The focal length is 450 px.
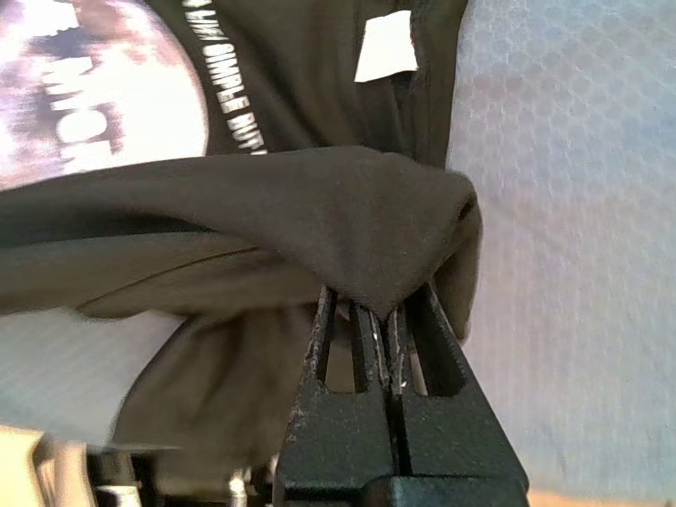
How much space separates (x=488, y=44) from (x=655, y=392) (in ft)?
0.549

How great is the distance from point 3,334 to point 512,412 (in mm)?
291

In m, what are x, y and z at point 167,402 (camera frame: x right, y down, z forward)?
(-0.085, 0.074, 0.224)

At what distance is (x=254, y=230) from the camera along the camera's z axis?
14.3 centimetres

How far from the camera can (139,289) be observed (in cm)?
18.9

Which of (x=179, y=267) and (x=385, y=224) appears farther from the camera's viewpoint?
(x=179, y=267)

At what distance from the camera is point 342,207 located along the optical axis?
0.130m

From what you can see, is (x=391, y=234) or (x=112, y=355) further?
(x=112, y=355)

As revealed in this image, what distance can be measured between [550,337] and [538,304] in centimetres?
1.7

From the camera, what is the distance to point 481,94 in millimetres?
190

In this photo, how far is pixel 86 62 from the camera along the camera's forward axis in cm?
20.8

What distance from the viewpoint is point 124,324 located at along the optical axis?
238 mm

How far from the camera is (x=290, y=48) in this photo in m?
0.192

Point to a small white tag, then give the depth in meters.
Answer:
(386, 45), 0.185 meters

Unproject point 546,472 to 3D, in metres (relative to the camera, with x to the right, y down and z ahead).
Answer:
(0.101, 0.106, 0.218)

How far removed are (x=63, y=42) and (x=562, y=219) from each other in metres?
0.241

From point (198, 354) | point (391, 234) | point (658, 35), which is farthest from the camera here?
point (198, 354)

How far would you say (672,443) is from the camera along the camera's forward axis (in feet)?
0.660
